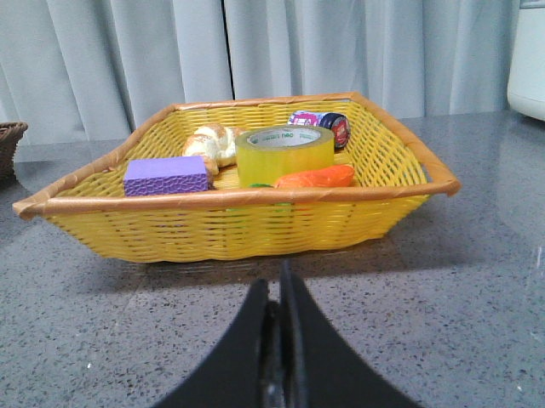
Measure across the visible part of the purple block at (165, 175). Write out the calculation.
Physical size ≈ 6.1 cm
Opposite edges: (123, 178), (208, 173)
Size in the image = √((208 - 123)² + (178 - 173)²) = 85 px
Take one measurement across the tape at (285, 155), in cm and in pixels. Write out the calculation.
Physical size ≈ 10.6 cm
Opposite edges: (236, 159), (334, 151)
Size in the image = √((334 - 236)² + (159 - 151)²) = 98 px
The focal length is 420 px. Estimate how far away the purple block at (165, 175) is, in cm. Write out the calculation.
Distance from the camera = focal length × physical size / size in the image = 420 × 6.1 / 85 = 30.1 cm
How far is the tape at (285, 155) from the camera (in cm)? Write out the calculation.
Distance from the camera = focal length × physical size / size in the image = 420 × 10.6 / 98 = 45.4 cm
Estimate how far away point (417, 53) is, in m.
0.712
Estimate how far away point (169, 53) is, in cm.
74.2
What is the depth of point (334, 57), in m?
0.725
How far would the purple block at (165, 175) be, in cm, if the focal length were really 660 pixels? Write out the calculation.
Distance from the camera = focal length × physical size / size in the image = 660 × 6.1 / 85 = 47.4 cm
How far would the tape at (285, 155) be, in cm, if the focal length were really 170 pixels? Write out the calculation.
Distance from the camera = focal length × physical size / size in the image = 170 × 10.6 / 98 = 18.4 cm
